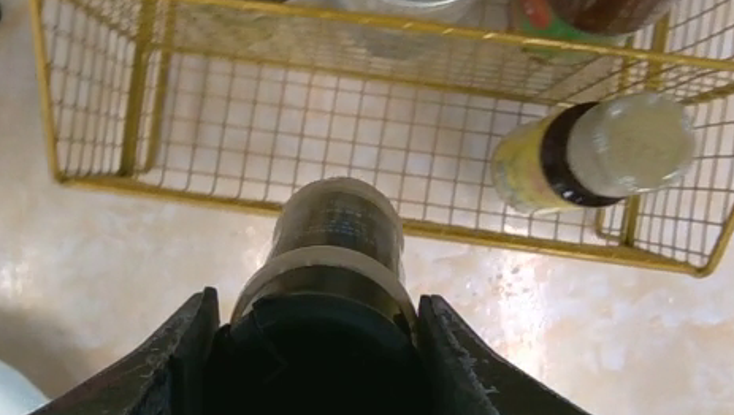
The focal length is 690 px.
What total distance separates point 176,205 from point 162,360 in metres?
0.29

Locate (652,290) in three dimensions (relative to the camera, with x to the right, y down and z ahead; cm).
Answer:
(15.8, 4.6, 38.6)

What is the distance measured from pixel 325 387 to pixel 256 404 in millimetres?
13

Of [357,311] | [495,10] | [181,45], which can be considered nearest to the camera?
[357,311]

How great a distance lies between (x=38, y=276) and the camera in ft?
1.26

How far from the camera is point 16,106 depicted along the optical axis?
377mm

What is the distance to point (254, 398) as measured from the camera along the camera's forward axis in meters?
0.12

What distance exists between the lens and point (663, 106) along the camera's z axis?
190 mm

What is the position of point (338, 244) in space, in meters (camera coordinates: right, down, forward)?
(-0.007, 0.008, 0.153)

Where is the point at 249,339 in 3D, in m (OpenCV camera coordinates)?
(-0.021, 0.023, 0.119)

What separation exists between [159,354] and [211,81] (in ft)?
0.96

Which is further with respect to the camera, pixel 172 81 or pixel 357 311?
pixel 172 81

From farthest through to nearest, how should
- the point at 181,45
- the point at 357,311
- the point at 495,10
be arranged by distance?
1. the point at 181,45
2. the point at 495,10
3. the point at 357,311

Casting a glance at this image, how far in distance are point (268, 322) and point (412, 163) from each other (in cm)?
26.8

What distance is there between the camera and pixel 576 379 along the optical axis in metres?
0.39

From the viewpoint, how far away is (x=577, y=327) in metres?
0.39

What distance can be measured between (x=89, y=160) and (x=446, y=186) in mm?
202

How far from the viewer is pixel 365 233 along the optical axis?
16.8 cm

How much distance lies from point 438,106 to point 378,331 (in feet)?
0.89

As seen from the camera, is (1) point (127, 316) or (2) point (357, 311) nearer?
(2) point (357, 311)

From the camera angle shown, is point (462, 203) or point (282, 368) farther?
point (462, 203)

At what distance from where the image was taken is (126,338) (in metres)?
0.39

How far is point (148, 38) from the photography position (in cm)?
33.4
